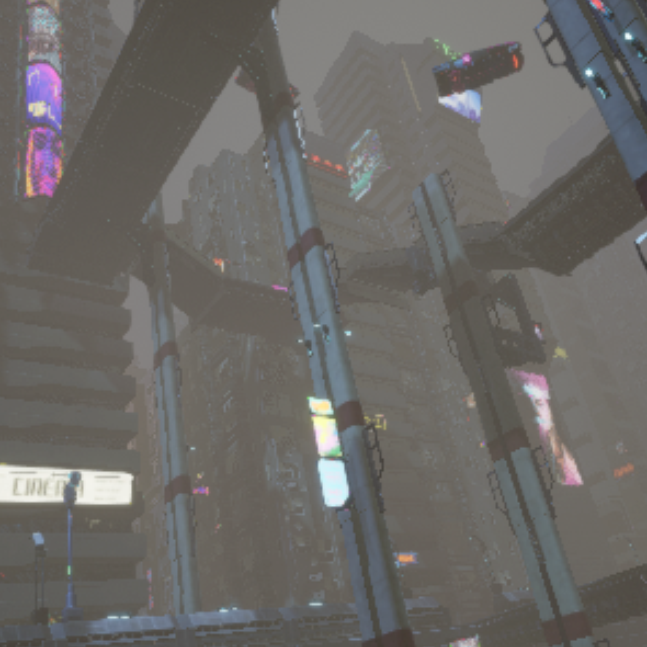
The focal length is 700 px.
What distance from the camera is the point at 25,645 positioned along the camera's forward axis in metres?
28.7

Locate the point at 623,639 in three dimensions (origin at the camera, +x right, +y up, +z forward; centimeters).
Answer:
(2265, -2390, 5020)

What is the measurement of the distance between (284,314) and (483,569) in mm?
28779

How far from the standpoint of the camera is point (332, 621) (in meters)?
37.4

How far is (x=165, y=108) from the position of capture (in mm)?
42262

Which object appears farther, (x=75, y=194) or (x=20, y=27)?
(x=20, y=27)

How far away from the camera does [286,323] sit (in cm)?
5832

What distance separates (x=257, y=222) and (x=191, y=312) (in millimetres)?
16791

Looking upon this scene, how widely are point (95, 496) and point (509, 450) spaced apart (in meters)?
26.9

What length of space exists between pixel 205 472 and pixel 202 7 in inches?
1559

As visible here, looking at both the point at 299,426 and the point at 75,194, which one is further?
the point at 299,426

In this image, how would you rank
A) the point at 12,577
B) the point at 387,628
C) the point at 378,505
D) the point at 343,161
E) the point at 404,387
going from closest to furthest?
the point at 387,628, the point at 378,505, the point at 12,577, the point at 404,387, the point at 343,161

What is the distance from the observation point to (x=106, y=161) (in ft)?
147

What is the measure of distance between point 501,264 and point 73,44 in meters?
43.9

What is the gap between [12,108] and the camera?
5653 cm

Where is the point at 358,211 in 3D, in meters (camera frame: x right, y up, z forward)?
(3.99, 11.99, 79.32)

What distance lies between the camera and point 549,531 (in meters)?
31.6

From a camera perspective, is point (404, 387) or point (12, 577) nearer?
point (12, 577)

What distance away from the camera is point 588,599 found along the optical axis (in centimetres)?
3690

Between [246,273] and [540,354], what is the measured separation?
30.6 meters

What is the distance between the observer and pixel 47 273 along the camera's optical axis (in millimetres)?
52906

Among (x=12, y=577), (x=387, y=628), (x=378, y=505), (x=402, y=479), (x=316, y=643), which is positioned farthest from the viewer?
(x=402, y=479)

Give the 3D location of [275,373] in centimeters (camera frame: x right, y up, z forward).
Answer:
(-407, -458, 6004)
